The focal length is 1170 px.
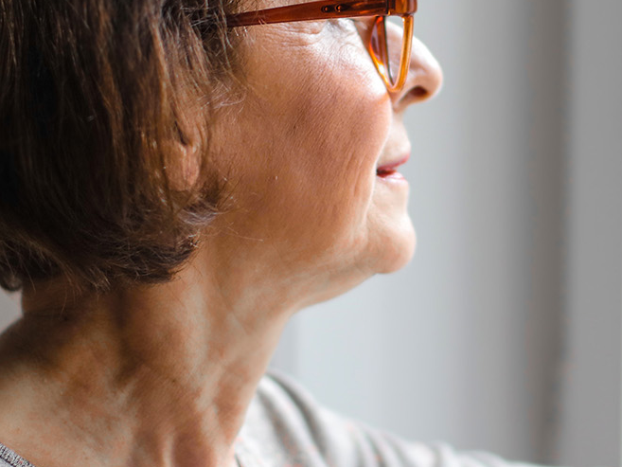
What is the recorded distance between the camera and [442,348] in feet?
3.87

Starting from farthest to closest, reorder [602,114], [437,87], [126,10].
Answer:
1. [602,114]
2. [437,87]
3. [126,10]

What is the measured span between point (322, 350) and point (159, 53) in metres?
0.56

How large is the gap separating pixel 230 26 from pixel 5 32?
0.12 m

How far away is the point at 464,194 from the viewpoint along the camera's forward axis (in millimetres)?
1175

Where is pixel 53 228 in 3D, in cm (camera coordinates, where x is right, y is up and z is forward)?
(-14, 0, 68)

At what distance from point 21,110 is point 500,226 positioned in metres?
0.64

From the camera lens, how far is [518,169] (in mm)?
1183

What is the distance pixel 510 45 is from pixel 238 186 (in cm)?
55

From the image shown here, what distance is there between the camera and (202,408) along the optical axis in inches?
29.6

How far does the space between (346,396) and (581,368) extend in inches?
9.3

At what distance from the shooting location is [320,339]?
3.77ft

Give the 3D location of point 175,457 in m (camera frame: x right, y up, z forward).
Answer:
(-0.08, -0.14, 0.75)

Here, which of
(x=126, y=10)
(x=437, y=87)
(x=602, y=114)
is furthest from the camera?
(x=602, y=114)

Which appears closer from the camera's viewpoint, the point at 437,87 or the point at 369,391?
the point at 437,87

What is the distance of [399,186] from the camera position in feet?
2.45

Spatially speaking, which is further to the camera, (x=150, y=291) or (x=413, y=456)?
(x=413, y=456)

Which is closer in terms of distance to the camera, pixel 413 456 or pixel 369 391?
pixel 413 456

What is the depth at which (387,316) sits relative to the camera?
1.17 metres

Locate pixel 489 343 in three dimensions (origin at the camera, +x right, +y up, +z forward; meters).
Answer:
(0.18, -0.11, 1.19)

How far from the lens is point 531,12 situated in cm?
118

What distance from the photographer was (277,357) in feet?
3.88

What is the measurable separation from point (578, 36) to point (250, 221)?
0.57 m
